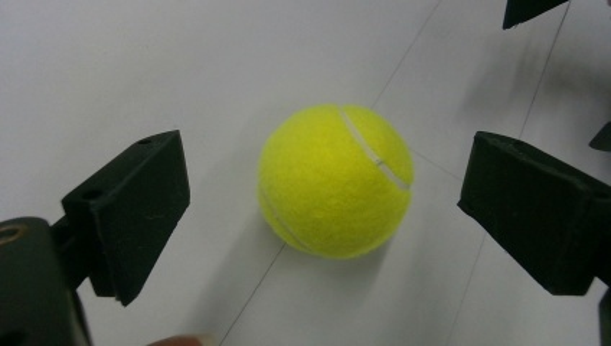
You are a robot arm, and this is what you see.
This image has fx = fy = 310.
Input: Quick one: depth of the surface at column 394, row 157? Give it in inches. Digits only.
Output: 4.6
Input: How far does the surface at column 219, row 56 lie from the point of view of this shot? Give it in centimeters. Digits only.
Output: 19.8
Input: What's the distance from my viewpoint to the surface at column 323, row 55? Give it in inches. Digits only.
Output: 8.4
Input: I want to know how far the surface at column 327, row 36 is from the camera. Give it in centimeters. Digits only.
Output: 22.0
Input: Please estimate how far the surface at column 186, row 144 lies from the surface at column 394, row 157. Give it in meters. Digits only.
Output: 0.113
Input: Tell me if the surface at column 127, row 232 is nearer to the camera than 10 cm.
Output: yes
